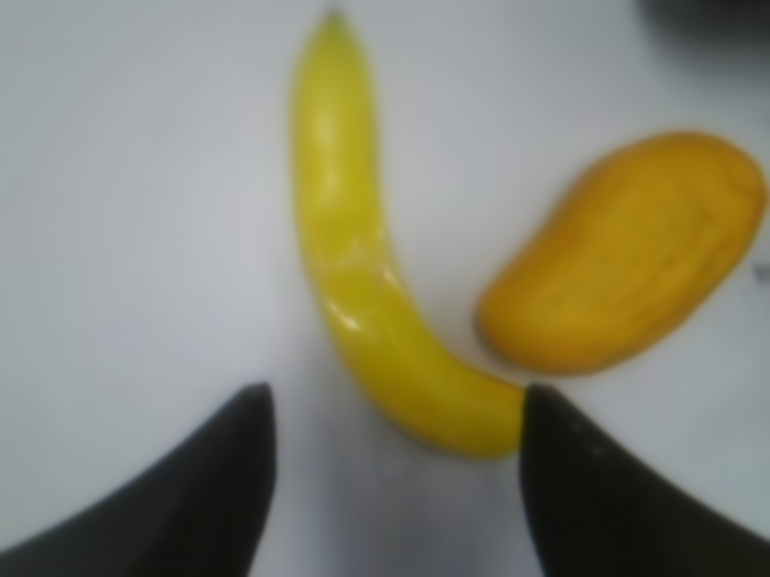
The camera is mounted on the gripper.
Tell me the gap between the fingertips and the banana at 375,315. 111 mm
